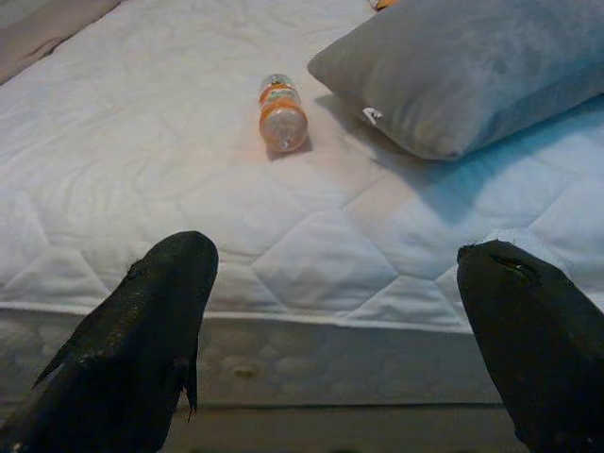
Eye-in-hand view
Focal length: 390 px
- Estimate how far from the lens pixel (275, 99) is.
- roughly 45.6 cm
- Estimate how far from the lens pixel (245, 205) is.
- roughly 42.0 cm
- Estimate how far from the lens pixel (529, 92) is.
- roughly 35.3 cm
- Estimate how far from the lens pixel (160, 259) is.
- roughly 8.1 cm
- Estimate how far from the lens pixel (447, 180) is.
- roughly 40.8 cm
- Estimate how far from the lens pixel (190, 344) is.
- roughly 8.0 cm
